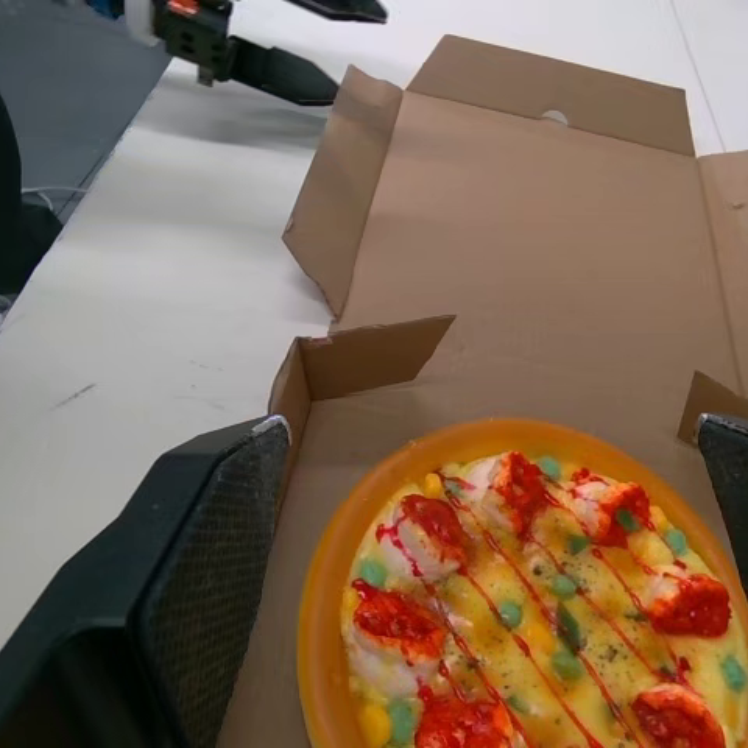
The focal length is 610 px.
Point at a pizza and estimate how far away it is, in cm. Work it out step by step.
Location: (530, 606)
Edge pixels: (342, 599), (730, 599)
Apparent size = 730 - 342 = 388 px
True size: about 13.9 cm
Distance from the camera = focal length * true size / apparent size = 610 * 13.9 / 388 = 21.9 cm
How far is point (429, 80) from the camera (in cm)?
41.9
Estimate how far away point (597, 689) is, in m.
0.202
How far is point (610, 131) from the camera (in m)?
0.423
